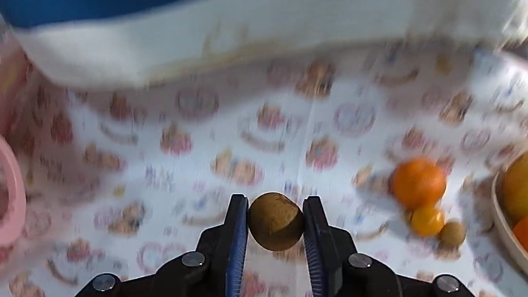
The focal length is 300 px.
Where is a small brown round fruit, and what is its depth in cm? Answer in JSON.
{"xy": [276, 228], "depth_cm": 10.6}
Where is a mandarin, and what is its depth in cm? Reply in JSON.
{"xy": [418, 183], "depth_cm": 22.9}
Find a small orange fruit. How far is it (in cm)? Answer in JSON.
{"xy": [427, 221], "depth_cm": 20.7}
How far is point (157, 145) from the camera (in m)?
0.253
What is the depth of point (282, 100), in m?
0.238
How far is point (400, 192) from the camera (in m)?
0.241
